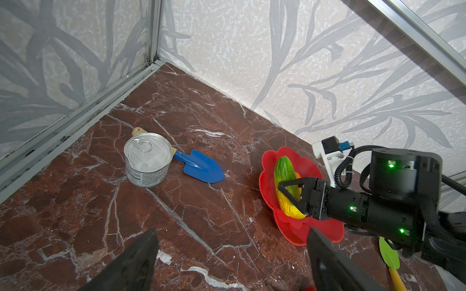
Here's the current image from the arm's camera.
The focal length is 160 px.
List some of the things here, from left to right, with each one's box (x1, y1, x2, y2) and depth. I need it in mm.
silver tin can: [124, 133, 173, 188]; 280 mm
blue toy shovel: [132, 127, 225, 183]; 370 mm

